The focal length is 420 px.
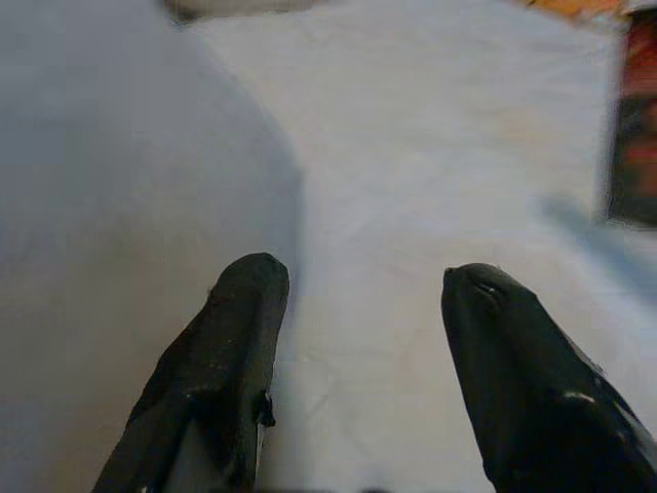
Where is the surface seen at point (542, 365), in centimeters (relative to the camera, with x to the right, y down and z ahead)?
(3.2, 1.7, 6.4)

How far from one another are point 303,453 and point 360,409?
44 mm

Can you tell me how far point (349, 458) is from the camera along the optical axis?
246 millimetres

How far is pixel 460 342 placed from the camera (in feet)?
0.301

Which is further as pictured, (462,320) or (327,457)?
(327,457)

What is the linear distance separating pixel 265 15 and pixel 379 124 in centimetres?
54.4

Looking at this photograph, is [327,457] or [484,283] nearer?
[484,283]

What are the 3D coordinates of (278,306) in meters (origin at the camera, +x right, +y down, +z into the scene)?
(-0.012, 0.012, 0.091)

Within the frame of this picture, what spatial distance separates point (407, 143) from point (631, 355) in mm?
317

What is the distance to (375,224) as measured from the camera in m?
0.394

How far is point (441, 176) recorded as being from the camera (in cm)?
44.9

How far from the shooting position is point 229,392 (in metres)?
0.061

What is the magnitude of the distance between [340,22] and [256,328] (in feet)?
3.059

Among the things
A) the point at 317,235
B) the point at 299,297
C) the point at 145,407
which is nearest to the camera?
the point at 145,407

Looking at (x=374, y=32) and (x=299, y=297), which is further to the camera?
(x=374, y=32)

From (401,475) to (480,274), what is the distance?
0.194 metres

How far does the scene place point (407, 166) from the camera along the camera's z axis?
46.5 centimetres

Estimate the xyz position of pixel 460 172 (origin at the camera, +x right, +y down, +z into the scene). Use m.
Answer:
(0.139, -0.087, 0.455)

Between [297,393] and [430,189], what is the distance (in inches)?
10.04

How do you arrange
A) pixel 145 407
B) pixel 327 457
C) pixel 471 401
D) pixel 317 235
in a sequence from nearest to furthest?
pixel 145 407 → pixel 471 401 → pixel 327 457 → pixel 317 235

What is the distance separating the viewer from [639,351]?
29.2 centimetres

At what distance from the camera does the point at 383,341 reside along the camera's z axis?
0.301 m

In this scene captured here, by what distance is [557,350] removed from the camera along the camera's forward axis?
6.6cm
